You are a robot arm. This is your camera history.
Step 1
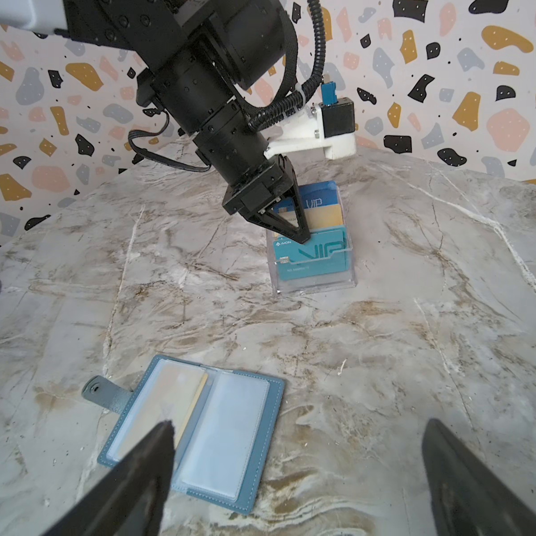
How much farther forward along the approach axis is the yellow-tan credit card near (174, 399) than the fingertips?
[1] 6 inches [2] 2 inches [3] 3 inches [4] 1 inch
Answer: [1]
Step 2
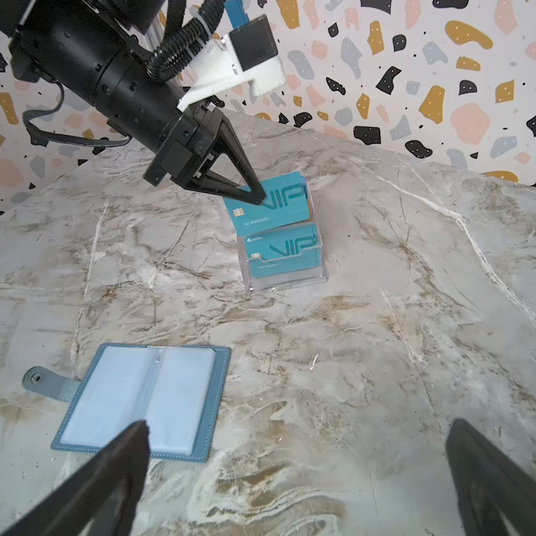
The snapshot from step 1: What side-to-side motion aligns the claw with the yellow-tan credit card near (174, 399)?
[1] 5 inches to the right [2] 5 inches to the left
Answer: [2]
